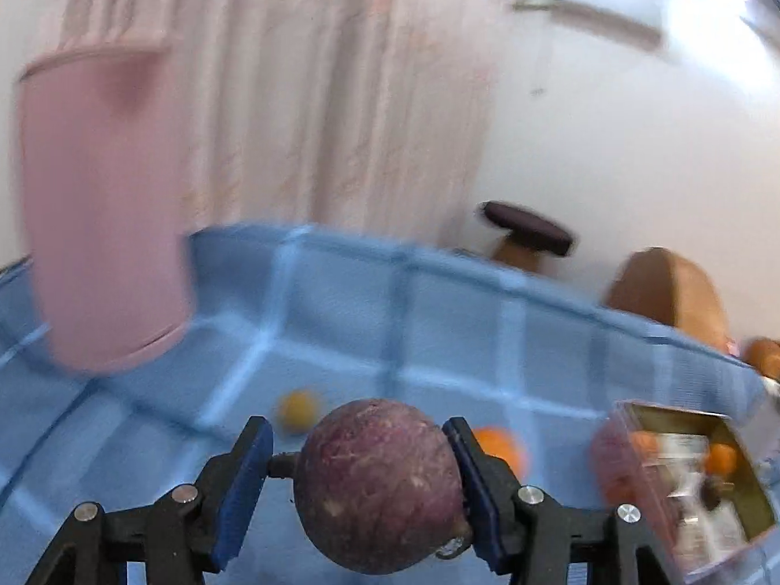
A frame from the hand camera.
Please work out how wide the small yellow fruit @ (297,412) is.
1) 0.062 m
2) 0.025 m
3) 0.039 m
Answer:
2
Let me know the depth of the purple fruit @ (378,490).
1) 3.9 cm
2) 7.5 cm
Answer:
2
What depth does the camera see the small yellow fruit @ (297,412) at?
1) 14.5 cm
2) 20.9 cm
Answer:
2
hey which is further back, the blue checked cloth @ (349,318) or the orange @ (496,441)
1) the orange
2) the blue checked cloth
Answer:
2
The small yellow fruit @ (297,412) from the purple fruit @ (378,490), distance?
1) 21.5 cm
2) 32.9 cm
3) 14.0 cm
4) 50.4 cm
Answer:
3
